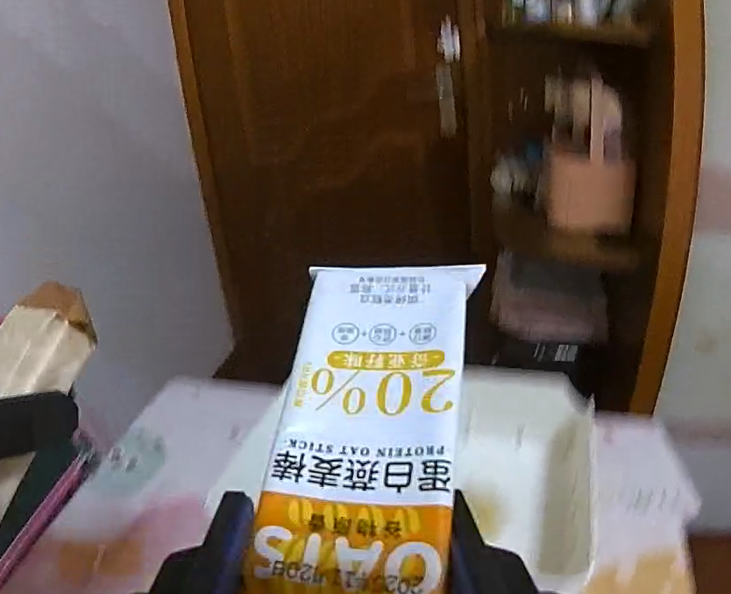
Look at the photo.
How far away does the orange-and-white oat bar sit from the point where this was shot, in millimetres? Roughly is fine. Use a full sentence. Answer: The orange-and-white oat bar is at a depth of 100 millimetres.
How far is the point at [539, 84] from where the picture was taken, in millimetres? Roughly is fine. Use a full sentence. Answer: The estimated depth of the point at [539, 84] from the camera is 1302 millimetres.
